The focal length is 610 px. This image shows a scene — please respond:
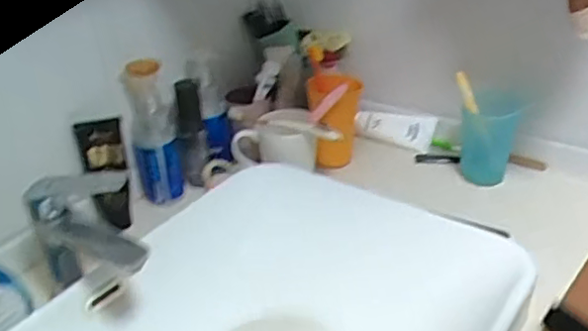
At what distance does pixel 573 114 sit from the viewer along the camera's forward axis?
847 millimetres

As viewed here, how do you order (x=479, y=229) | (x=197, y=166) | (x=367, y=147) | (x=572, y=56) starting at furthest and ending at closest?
1. (x=367, y=147)
2. (x=197, y=166)
3. (x=572, y=56)
4. (x=479, y=229)

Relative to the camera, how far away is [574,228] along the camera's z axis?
84.7 cm

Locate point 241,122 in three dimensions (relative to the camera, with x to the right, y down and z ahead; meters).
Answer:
(-0.077, -0.063, 0.887)

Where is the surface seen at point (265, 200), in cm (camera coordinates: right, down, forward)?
(-3.6, 4.5, 76.9)

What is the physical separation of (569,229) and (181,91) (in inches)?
22.52

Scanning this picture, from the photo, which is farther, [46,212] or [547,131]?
[547,131]

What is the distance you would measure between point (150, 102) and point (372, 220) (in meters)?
0.325

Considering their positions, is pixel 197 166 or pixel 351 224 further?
pixel 197 166

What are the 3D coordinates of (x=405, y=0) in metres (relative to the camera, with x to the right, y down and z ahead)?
(0.158, -0.233, 0.858)

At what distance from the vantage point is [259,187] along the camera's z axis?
77.1cm

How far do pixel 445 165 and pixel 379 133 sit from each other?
134 millimetres

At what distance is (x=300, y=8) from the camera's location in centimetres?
91.8

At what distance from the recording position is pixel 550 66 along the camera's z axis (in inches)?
31.07

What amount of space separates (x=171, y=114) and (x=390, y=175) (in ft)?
1.119

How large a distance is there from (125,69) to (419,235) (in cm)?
41.9

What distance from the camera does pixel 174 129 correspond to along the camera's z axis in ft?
2.735

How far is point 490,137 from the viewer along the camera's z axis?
2.805ft

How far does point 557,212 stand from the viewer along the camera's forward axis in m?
0.849

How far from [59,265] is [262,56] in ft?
1.508

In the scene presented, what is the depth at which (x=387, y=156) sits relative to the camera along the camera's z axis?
951 millimetres

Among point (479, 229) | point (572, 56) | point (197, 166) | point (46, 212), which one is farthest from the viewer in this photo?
point (197, 166)
